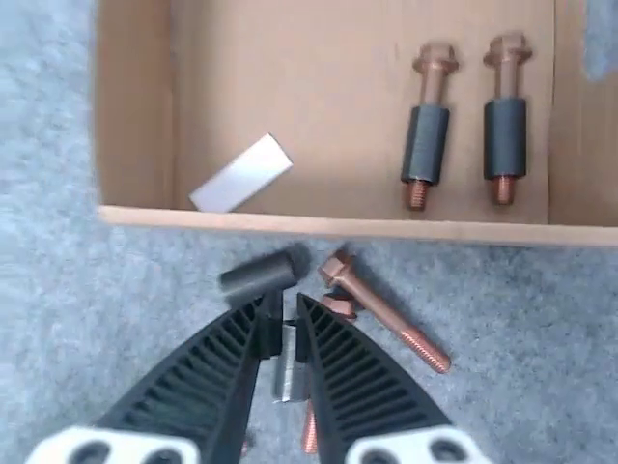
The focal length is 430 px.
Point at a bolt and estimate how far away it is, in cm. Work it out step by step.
Position in the image: (338, 273)
Endpoints: (328, 259), (438, 372)
Apparent span = √((438 - 328)² + (372 - 259)²) = 158 px
True span ≈ 7.4 cm
Depth = focal length · true span / apparent span = 430 · 7.4 / 158 = 20.1 cm
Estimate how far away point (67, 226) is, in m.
0.22
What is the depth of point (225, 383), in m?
0.09
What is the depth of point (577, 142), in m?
0.18
